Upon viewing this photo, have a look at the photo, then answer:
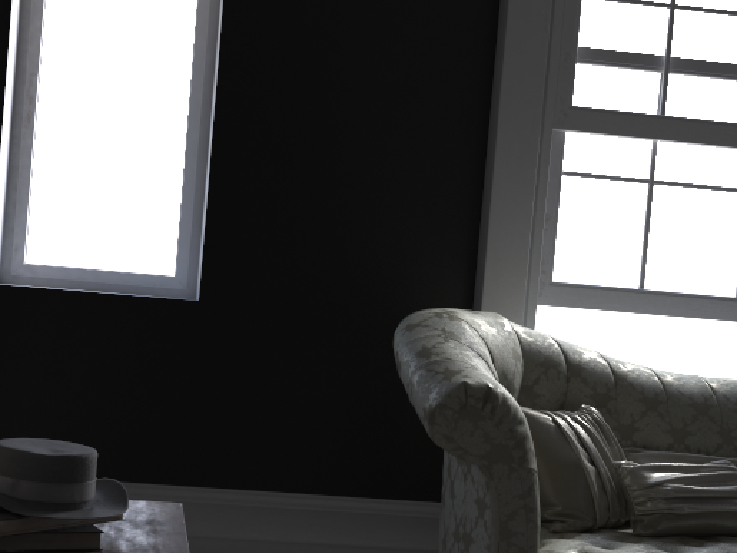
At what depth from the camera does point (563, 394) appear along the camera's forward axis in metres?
4.61

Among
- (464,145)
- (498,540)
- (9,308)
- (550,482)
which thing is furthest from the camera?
(464,145)

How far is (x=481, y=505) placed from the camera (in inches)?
146

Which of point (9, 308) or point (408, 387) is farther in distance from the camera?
point (9, 308)

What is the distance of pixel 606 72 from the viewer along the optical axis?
532 cm

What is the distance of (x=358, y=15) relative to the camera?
523cm

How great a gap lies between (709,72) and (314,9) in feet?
5.45

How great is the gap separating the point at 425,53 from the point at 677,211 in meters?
1.25

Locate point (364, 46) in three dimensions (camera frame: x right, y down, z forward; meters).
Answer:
(-0.02, -0.93, 5.23)

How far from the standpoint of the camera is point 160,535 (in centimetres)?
210

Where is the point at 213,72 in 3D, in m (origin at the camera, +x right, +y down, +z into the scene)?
(-0.66, -0.87, 5.43)

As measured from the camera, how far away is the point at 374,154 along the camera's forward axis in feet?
17.2

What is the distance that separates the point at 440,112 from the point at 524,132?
36 centimetres

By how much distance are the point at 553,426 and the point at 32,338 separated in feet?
6.91

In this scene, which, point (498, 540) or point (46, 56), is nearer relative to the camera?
point (498, 540)

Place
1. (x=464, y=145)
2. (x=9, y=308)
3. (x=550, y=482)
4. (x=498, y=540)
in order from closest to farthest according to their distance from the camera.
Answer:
(x=498, y=540) < (x=550, y=482) < (x=9, y=308) < (x=464, y=145)

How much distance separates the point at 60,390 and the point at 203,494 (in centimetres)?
72

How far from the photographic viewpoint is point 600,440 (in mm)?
4335

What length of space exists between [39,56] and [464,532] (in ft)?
9.14

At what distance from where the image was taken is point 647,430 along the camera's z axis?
4673 millimetres

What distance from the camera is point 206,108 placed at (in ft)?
17.8

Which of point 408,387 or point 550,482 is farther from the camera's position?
point 550,482

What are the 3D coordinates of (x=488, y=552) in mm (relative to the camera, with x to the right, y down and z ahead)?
(345, 791, 3629)
